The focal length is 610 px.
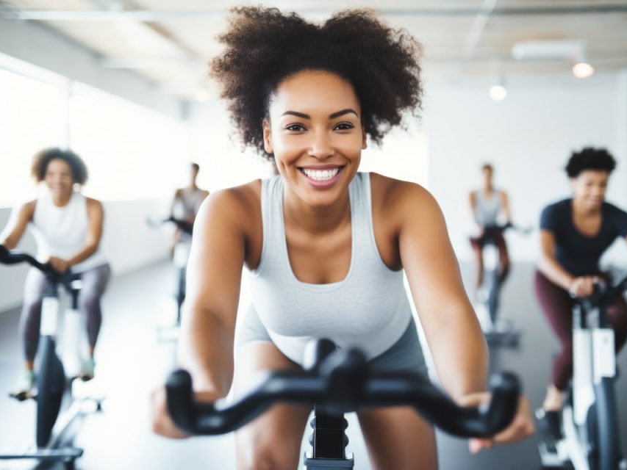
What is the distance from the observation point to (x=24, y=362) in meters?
3.49

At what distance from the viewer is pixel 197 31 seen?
681 cm

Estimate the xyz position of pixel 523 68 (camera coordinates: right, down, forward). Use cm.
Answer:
(315, -249, 910)

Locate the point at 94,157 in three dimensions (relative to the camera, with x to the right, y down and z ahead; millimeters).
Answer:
(-2915, -1033, 8219)

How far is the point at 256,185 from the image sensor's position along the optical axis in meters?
1.43

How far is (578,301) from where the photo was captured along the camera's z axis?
8.41ft

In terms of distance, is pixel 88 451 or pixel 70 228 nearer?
pixel 88 451

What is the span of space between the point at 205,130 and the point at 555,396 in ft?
34.2

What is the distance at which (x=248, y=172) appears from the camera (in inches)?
490

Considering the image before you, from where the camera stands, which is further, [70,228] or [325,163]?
[70,228]

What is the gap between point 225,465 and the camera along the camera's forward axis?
279cm

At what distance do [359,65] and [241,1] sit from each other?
4.28m

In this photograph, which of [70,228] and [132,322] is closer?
[70,228]

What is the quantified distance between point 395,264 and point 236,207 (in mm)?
373

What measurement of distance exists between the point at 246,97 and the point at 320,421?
0.83 meters

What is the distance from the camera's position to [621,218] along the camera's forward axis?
2.86 metres

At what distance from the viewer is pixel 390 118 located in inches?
64.4

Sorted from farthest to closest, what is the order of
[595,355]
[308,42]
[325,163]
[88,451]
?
[88,451], [595,355], [308,42], [325,163]

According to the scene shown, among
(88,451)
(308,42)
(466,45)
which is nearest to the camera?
(308,42)

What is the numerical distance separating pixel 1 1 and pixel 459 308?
5290 mm

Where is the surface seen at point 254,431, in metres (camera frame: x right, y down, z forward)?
(-0.11, 0.38, 1.19)

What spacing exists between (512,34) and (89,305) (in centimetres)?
545

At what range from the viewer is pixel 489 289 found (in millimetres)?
5131
